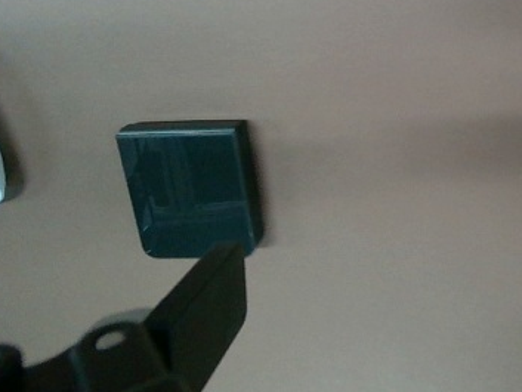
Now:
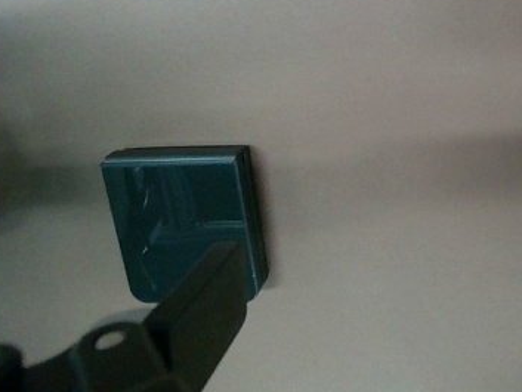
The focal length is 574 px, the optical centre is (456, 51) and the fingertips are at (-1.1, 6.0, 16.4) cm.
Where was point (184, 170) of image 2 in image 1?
[187, 142]
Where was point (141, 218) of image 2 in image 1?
[150, 185]
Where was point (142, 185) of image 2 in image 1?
[151, 155]
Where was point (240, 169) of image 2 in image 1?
[238, 141]
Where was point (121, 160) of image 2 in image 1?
[132, 133]
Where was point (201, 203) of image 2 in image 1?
[203, 173]
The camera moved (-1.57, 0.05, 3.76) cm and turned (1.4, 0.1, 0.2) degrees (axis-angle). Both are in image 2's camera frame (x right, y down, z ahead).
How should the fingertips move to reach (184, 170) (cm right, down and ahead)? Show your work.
Match in image 1: (187, 142)
Lens distortion: small
With the camera's turn undone = (187, 142) rotated by (-1.4, -0.1, -0.2) degrees = (185, 157)
Shift in y = 157 - 170 = -13 px
Pixels from centre = 157 - 51 = 106 px
Depth = (focal length · move down - pixels from centre · move ahead) / shift = (574 · 0.05 - 106 · 3.76) / (-13) = (28.7 - 398.56) / (-13) = -369.86 / (-13) = 28.5 cm
Right of the camera = (x - centre x) · depth / focal length = (184 - 456) · 28.5 / 574 = -13.5 cm
Down from the camera = (y - centre y) · depth / focal length = (170 - 51) · 28.5 / 574 = 5.9 cm
From the fingertips = (right, down, depth) - fingertips = (-13.5, 5.9, 28.5) - (-1.1, 6.0, 16.4) = (-12.4, -0.1, 12.1) cm
Is that point where the fingertips would close? no
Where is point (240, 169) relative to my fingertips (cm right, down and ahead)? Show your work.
Match in image 1: (238, 141)
Lens distortion: small
With the camera's turn undone = (238, 141) rotated by (-1.4, -0.1, -0.2) degrees = (236, 156)
Shift in y = 156 - 169 = -13 px
Pixels from centre = 156 - 51 = 105 px
Depth = (focal length · move down - pixels from centre · move ahead) / shift = (574 · 0.05 - 105 · 3.76) / (-13) = (28.7 - 394.8) / (-13) = -366.1 / (-13) = 28.2 cm
Right of the camera = (x - centre x) · depth / focal length = (240 - 456) · 28.2 / 574 = -10.6 cm
Down from the camera = (y - centre y) · depth / focal length = (169 - 51) · 28.2 / 574 = 5.8 cm
From the fingertips = (right, down, depth) - fingertips = (-10.6, 5.8, 28.2) - (-1.1, 6.0, 16.4) = (-9.5, -0.2, 11.8) cm
Is that point where the fingertips would close? no
